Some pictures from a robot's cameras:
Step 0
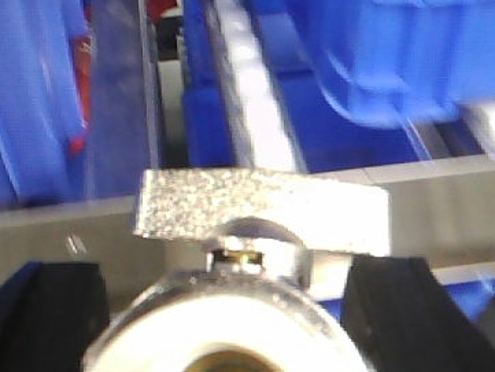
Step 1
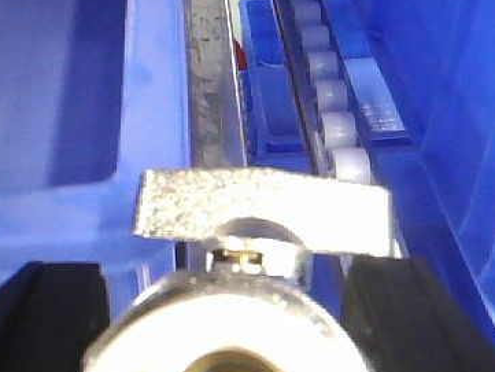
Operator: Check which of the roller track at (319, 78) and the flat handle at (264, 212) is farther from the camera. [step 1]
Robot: The roller track.
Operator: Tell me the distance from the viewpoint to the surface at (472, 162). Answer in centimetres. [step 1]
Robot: 34.6 cm.
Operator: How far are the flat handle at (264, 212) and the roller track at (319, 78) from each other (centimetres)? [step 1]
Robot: 38.3 cm.
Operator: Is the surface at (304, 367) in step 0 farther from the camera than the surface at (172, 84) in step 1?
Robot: Nope.
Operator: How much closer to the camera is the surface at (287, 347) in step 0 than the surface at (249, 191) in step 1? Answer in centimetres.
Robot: 2.3 cm.
